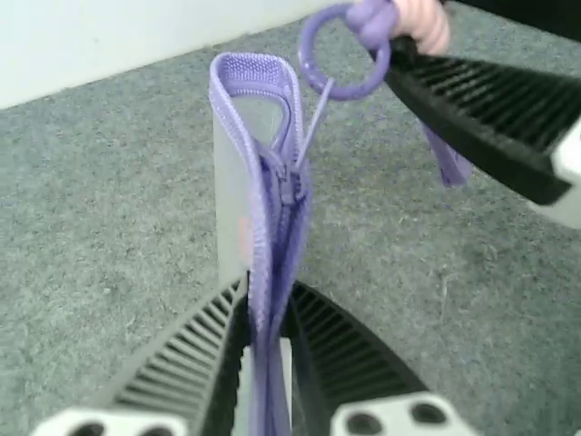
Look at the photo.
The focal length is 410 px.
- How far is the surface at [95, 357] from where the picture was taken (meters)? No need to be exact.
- ~0.30 m
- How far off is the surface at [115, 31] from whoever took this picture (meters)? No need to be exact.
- ~0.43 m
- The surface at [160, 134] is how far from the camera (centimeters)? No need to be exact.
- ~42 cm
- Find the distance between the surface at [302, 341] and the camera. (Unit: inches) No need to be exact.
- ~4 in
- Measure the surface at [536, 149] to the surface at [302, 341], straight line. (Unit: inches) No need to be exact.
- ~3 in
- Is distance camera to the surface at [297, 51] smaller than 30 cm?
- No
